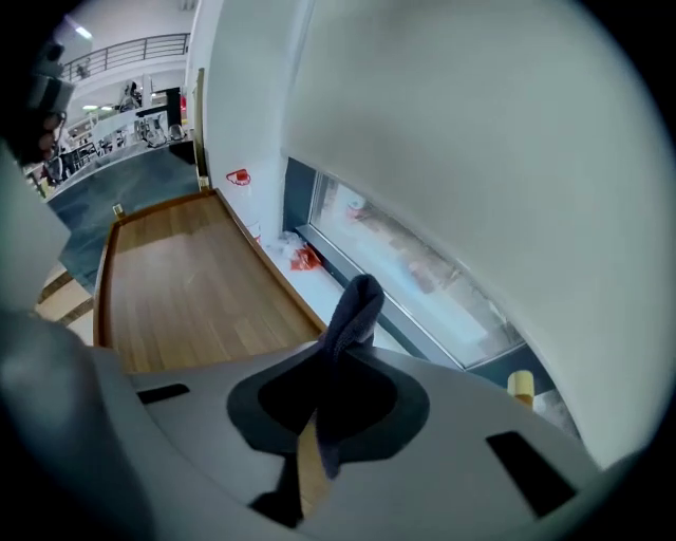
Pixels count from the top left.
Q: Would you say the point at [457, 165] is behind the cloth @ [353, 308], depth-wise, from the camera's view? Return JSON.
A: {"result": true}
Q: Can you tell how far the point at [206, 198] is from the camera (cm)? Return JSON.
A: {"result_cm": 32.6}
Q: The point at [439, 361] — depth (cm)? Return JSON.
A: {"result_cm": 42.4}
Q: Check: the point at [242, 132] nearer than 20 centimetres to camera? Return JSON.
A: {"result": false}
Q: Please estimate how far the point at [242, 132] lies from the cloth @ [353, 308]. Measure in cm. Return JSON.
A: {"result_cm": 51.7}
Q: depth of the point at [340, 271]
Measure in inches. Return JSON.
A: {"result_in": 23.2}
